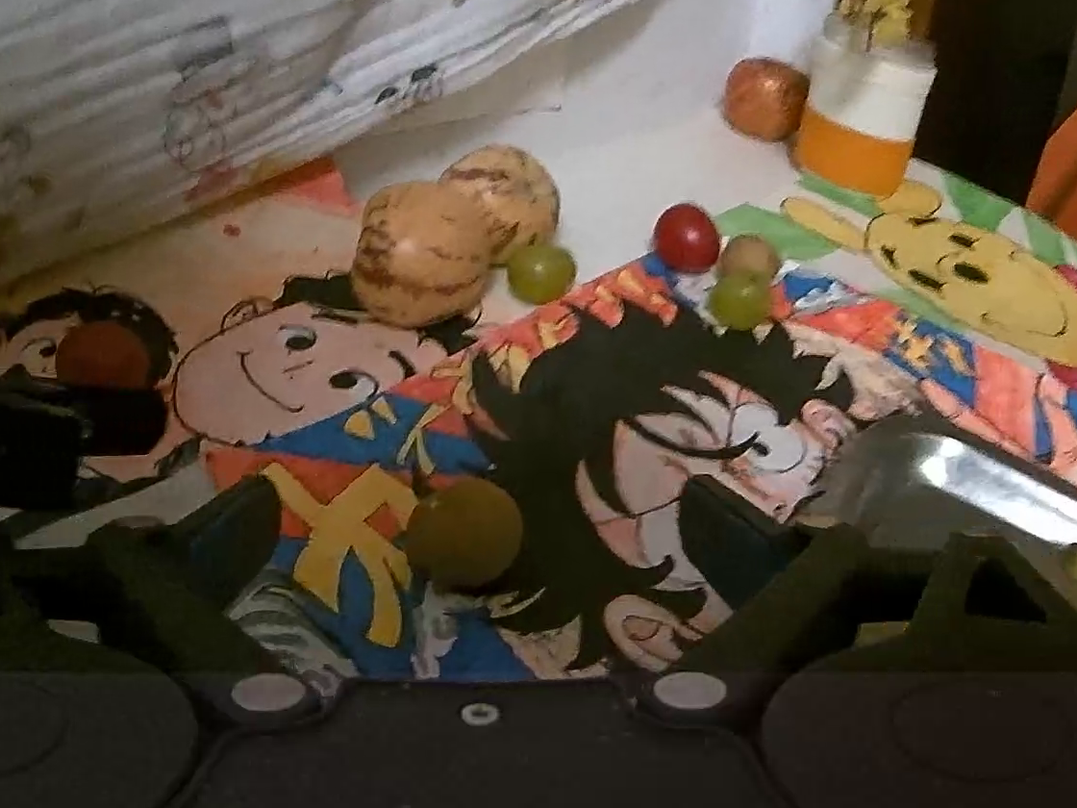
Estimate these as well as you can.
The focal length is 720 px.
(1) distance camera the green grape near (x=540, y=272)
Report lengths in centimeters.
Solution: Close to 28.9 cm.
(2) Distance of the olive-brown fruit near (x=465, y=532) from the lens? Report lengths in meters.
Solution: 0.173 m.
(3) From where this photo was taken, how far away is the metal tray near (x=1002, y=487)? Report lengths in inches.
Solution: 7.9 in.
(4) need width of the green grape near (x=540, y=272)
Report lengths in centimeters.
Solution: Best guess: 2.9 cm.
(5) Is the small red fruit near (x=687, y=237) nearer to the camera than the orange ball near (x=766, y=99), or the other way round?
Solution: The small red fruit sits closer.
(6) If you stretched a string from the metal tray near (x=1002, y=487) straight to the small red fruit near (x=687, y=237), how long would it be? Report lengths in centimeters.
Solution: It's about 17.6 cm.
